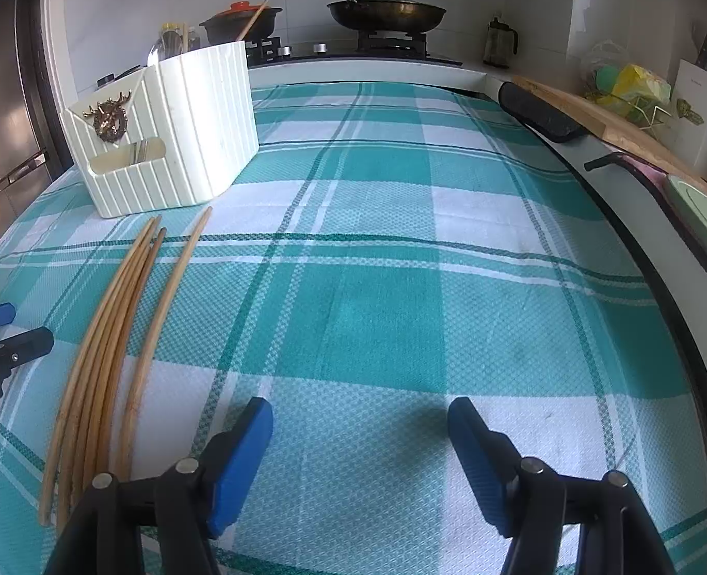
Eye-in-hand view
The spot at pixel (275,401) is how far from the camera? In mm, please. Answer in JSON. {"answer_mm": 119}
The spot at pixel (400,290) is how far from the camera? In mm, please. Answer in JSON. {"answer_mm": 158}
The spot at pixel (218,460) is how far from the camera? In mm, please. Answer in JSON. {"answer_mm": 70}
The spot at pixel (542,161) is how far from the camera? In mm, please. Answer in JSON. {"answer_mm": 299}
The spot at pixel (404,483) is how far from the camera? In mm, please. Answer in JSON. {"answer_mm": 95}
The spot at pixel (235,314) is how far from the camera? In mm, please. Answer in JSON. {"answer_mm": 151}
Tell me how far into the scene the spot at pixel (364,303) sits, measured from the camera. In mm, please. Answer in JSON. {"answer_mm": 153}
